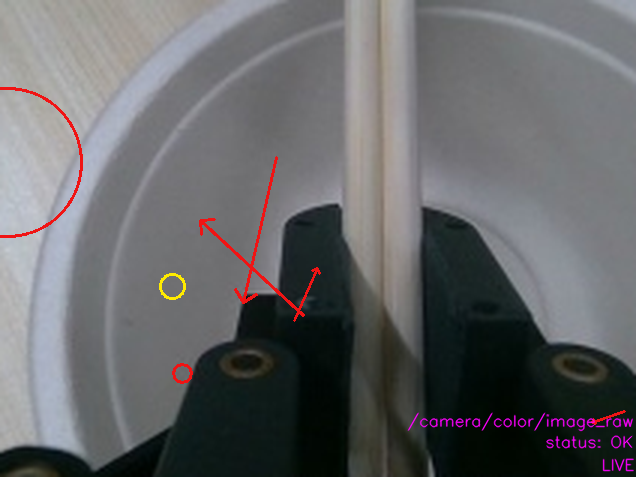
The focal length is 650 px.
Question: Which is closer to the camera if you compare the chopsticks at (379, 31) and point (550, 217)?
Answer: chopsticks at (379, 31)

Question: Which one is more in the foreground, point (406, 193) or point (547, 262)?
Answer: point (406, 193)

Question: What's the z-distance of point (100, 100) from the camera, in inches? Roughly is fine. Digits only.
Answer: 6

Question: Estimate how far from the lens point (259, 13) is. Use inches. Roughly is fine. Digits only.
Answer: 5

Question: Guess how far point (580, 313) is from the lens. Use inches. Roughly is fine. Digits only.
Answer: 6

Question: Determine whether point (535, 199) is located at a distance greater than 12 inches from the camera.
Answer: No

